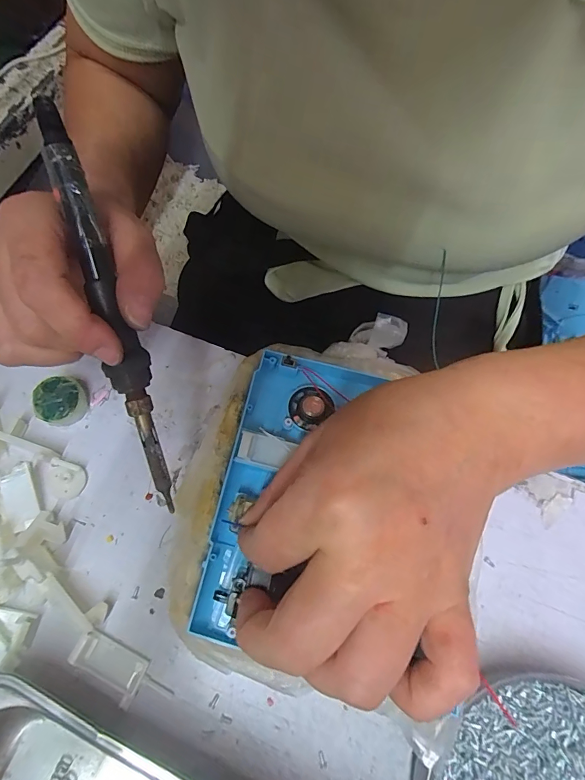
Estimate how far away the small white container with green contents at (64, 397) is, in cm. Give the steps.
Opposite edges: (31, 401), (89, 401)
Real span parallel to the image plane ≈ 4.0 cm
Span in pixels = 89 - 31 = 58 px
Focal length ≈ 400 px
Distance from the camera = focal length · real span / span in pixels = 400 · 4.0 / 58 = 27.6 cm
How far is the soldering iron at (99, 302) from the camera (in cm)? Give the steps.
Opposite edges: (33, 100), (170, 489)
Real span parallel to the image plane ≈ 19.3 cm
Span in pixels = √((170 - 33)² + (489 - 100)²) = 412 px
Distance from the camera = focal length · real span / span in pixels = 400 · 19.3 / 412 = 18.7 cm
